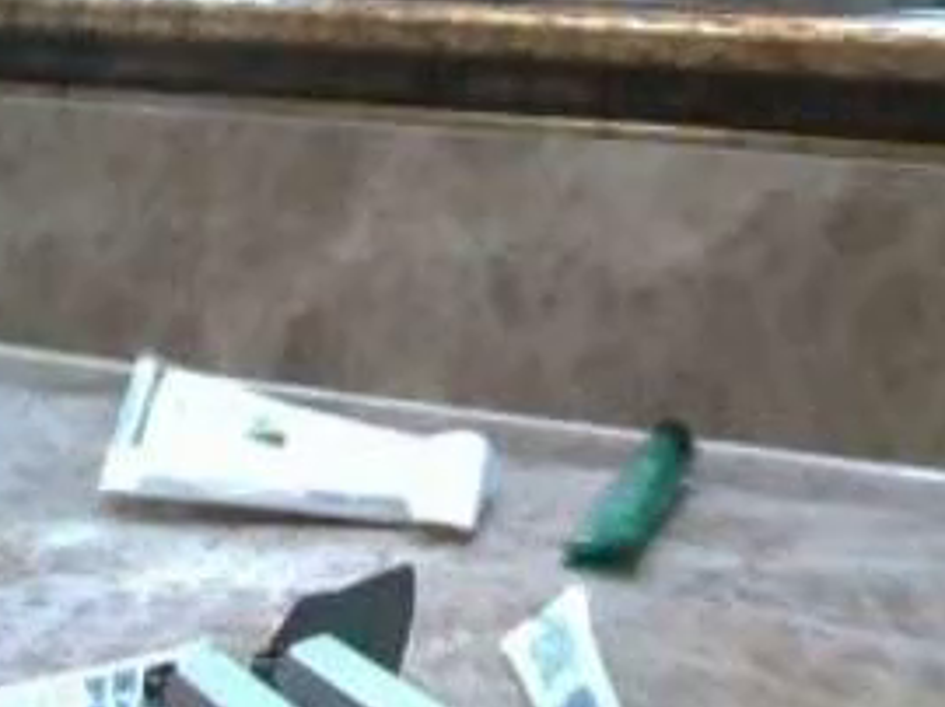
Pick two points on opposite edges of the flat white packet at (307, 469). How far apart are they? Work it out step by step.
True size ≈ 17.7 cm
Edge pixels: (114, 424), (479, 509)
Size in the image = √((479 - 114)² + (509 - 424)²) = 375 px
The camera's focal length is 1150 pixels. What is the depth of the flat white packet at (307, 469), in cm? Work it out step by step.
Distance from the camera = focal length · true size / size in the image = 1150 · 17.7 / 375 = 54.3 cm
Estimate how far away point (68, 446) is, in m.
0.587
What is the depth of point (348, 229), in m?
0.660
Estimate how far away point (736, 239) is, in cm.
60.9
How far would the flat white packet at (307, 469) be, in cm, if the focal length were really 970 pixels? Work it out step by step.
Distance from the camera = focal length · true size / size in the image = 970 · 17.7 / 375 = 45.8 cm
